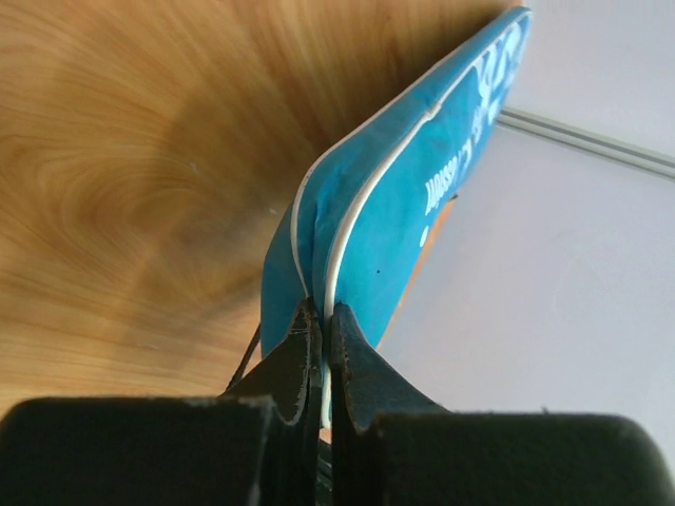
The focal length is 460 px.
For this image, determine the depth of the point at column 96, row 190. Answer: 15.5 cm
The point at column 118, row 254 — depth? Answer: 17.6 cm
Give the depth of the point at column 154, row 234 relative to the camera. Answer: 18.9 cm
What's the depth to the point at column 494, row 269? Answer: 86.4 cm
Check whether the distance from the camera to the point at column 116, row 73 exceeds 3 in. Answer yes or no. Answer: yes
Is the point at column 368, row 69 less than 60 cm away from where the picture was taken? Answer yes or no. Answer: yes
